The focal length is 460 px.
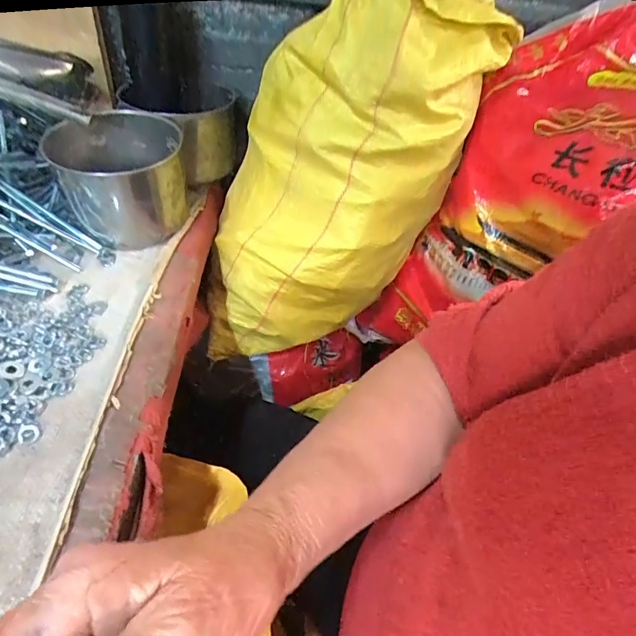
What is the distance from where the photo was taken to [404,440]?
28.2cm

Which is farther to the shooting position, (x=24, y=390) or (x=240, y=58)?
(x=240, y=58)

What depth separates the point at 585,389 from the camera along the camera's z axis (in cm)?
19.1

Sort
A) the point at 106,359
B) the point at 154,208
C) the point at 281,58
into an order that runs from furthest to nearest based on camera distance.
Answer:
the point at 154,208 > the point at 281,58 > the point at 106,359

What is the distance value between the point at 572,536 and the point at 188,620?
14.0 cm

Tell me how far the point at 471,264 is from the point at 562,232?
0.324ft

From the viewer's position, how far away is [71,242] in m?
0.46

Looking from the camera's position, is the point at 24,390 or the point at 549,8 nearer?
the point at 24,390

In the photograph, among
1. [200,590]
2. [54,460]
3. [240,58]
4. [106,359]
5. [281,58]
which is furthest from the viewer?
[240,58]

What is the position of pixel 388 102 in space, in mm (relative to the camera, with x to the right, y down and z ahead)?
(64, -195, 415)

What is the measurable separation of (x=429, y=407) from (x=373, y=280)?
0.923 ft

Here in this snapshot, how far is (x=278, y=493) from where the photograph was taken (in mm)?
229

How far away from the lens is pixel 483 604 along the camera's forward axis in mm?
197

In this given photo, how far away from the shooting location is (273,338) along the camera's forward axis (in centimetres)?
57.5

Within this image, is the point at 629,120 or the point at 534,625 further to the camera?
the point at 629,120

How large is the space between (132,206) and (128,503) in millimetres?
288

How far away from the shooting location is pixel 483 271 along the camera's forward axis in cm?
51.3

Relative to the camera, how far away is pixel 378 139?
0.44 meters

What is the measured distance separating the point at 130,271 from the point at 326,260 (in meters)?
0.20

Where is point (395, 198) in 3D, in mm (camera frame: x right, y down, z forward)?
(80, -124, 475)

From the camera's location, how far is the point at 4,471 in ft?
1.03

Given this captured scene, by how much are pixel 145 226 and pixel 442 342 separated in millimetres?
331

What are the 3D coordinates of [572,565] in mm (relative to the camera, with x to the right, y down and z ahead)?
(92, 89, 166)
